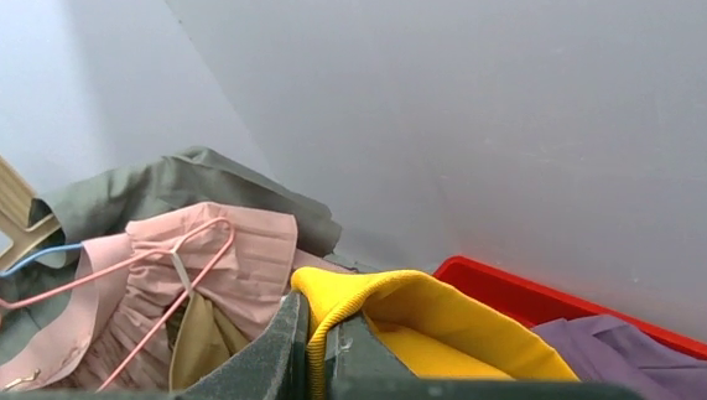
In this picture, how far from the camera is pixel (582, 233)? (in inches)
24.5 in
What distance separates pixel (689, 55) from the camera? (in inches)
16.8 in
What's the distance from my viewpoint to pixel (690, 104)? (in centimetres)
44.9 cm
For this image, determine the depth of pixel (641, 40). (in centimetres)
44.5 cm
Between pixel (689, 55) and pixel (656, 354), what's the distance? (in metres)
0.326 m
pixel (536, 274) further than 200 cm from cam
no
